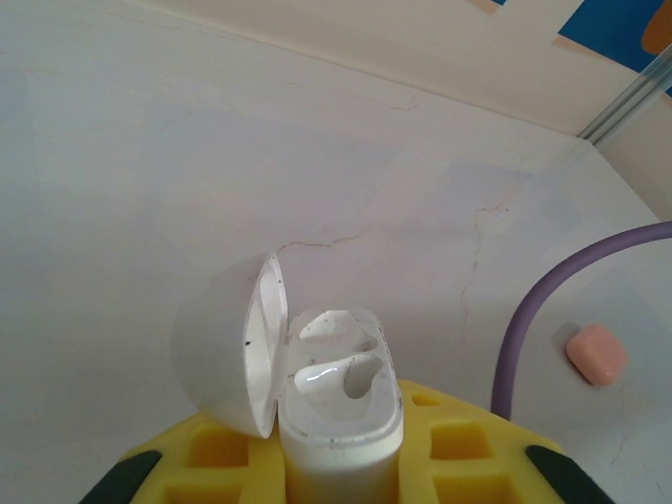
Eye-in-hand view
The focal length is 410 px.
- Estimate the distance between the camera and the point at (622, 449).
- 12.5 in.
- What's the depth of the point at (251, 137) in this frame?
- 14.0 in.
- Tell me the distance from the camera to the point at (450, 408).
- 2.9 in.
